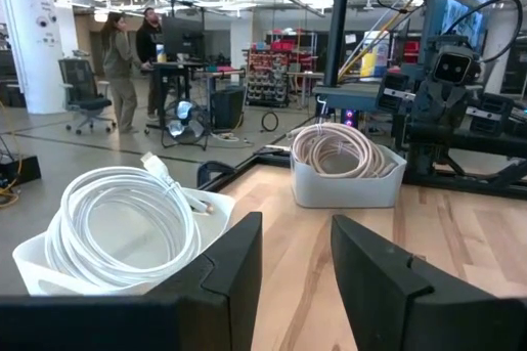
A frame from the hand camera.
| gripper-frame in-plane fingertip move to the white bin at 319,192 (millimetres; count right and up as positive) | (+73, -161) |
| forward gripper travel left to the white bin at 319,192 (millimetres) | 395 |
